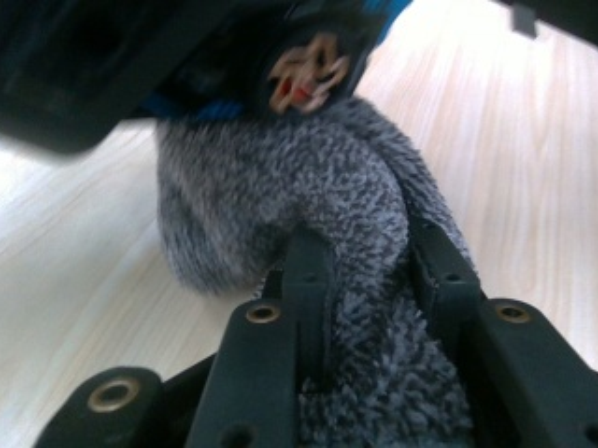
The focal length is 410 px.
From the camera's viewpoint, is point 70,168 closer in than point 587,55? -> Yes
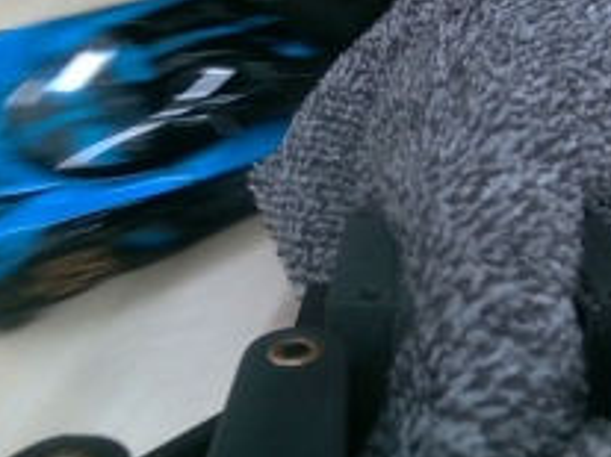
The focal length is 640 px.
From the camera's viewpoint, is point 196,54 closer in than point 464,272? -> No
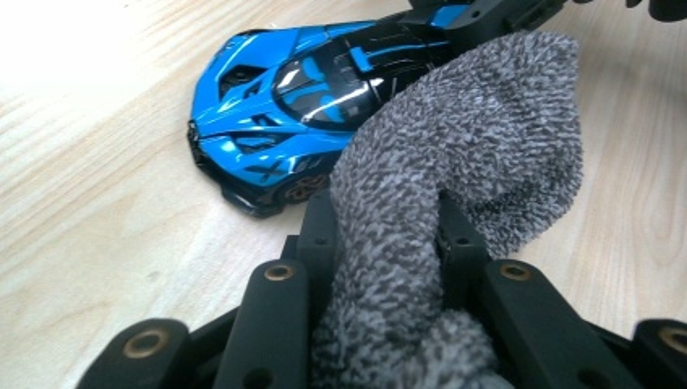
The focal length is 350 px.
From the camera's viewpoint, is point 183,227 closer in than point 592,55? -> Yes
